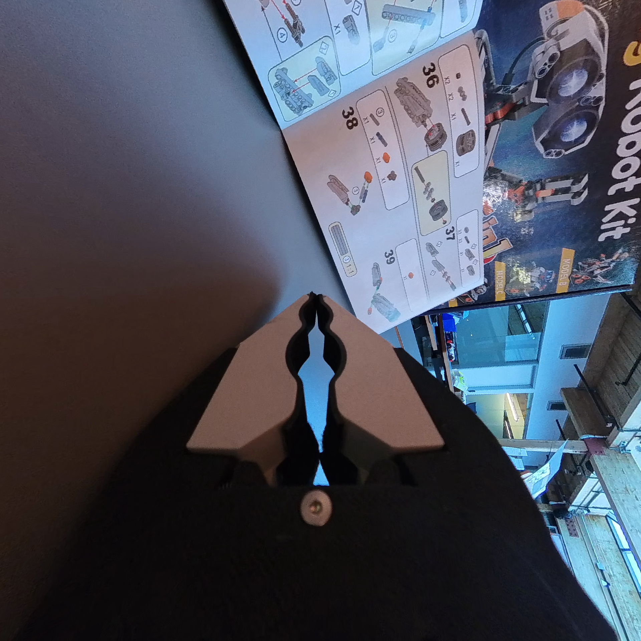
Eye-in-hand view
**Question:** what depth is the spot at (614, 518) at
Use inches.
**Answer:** 192 in

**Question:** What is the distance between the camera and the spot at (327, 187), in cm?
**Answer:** 18 cm

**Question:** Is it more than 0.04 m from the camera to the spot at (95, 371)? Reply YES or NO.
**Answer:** YES

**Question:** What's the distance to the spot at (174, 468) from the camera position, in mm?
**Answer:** 60 mm

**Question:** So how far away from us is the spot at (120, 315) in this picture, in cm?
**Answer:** 7 cm

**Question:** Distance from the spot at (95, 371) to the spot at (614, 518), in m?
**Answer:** 8.04 m

